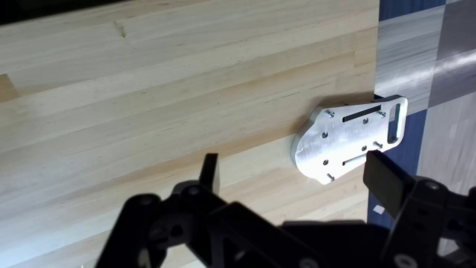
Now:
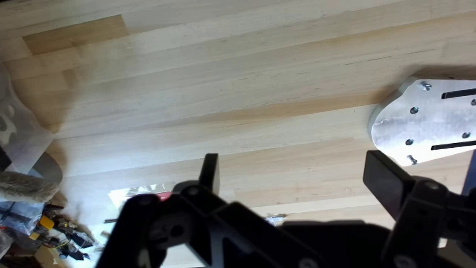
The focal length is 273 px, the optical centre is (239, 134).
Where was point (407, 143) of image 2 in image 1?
[324, 163]
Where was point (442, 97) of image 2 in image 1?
[343, 121]
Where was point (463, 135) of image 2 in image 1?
[362, 149]
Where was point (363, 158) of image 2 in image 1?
[291, 184]
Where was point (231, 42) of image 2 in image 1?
[151, 94]
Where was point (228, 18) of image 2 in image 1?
[145, 69]
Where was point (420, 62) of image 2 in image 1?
[321, 94]
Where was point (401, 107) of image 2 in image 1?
[315, 133]
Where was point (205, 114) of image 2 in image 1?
[129, 172]
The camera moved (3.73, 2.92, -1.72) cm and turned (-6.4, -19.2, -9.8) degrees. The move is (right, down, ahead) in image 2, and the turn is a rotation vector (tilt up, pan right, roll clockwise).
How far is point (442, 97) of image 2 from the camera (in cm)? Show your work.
Same point in image 1: (343, 121)
Lens distortion: small
Without the rotation = (343, 121) rotated by (6.4, 19.2, 9.8) degrees = (474, 115)
Disparity in x = 474 − 442 = 32 px
Pixels from centre = 474 − 239 = 235 px
Depth = (focal length × move right − pixels from centre × move ahead) / disparity = (273 × 3.73 − 235 × (-1.72)) / 32 = (1018.29 − (-404.2)) / 32 = 1422.49 / 32 = 44.5 cm
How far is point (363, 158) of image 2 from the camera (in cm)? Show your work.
Same point in image 1: (291, 184)
Lens distortion: small
Without the rotation = (291, 184) rotated by (6.4, 19.2, 9.8) degrees = (386, 175)
Disparity in x = 386 − 363 = 23 px
Pixels from centre = 386 − 239 = 147 px
Depth = (focal length × move right − pixels from centre × move ahead) / disparity = (273 × 3.73 − 147 × (-1.72)) / 23 = (1018.29 − (-252.84)) / 23 = 1271.13 / 23 = 55.3 cm
